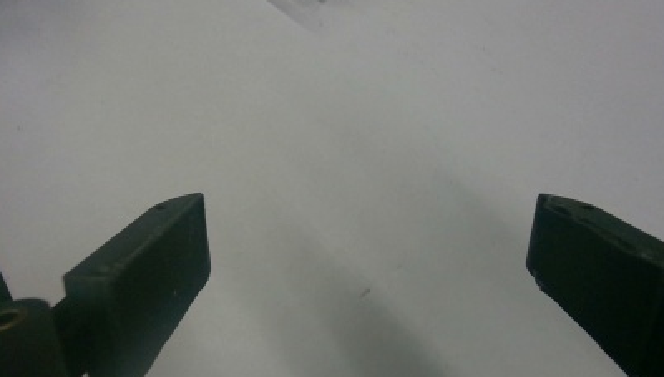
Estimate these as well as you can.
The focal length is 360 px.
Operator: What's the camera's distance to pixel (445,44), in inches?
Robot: 8.6
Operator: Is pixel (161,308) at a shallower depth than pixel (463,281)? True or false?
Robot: True
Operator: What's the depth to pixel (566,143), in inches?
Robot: 7.1
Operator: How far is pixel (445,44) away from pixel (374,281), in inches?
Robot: 5.9
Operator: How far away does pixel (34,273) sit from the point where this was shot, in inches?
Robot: 6.8
